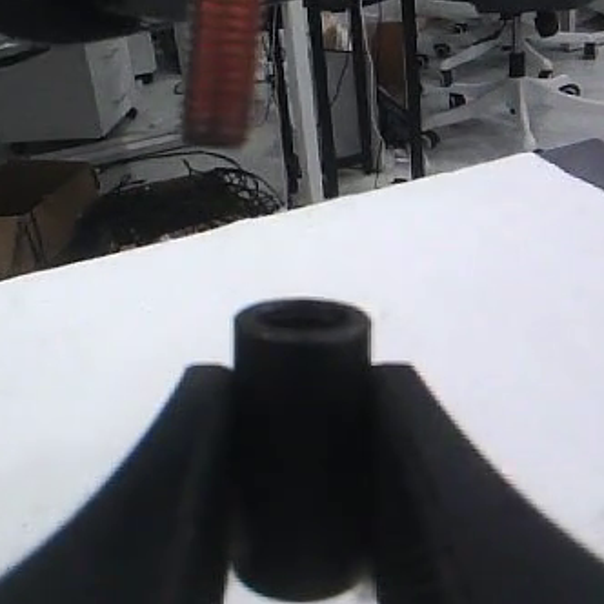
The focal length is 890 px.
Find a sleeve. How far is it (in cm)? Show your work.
Pixel: (302, 426)
Opposite edges: (302, 299), (302, 601)
Size in pixels = 601 − 299 = 302 px
True size ≈ 3.6 cm
Distance from the camera = focal length × true size ÷ size in pixels = 890 × 3.6 ÷ 302 = 10.6 cm
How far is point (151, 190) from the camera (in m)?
2.176
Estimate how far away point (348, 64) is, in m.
2.405
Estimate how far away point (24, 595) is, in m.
0.067
